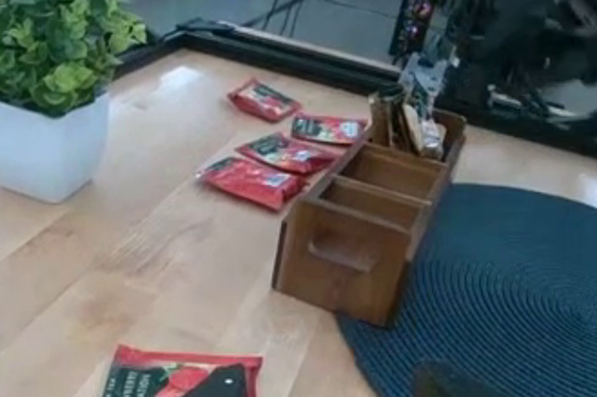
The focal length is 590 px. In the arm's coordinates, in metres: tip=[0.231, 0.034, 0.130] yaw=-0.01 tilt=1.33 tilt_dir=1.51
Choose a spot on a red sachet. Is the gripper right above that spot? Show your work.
Red sachet: pixel (151, 377)
Where the gripper would land: below the image
Offset right in the image: about -0.045 m
Offset up in the image: about 0.134 m
Image right, in the arm's axes = (cos(yaw), sin(yaw)) = (cos(-0.01), sin(-0.01)) = (1.000, -0.010)
Image up, in the arm's axes = (-sin(yaw), cos(yaw)) = (0.010, 1.000)
Move = offset right * image right + offset up * image up = -0.045 * (1.000, -0.010) + 0.134 * (0.010, 1.000) = (-0.044, 0.134) m
New position = tip + move = (0.231, 0.034) + (-0.044, 0.134) = (0.187, 0.168) m
Distance to move = sqrt((-0.044)^2 + 0.134^2) = 0.141 m
Lined up (within 0.02 m)? 0.141 >= 0.02, so no
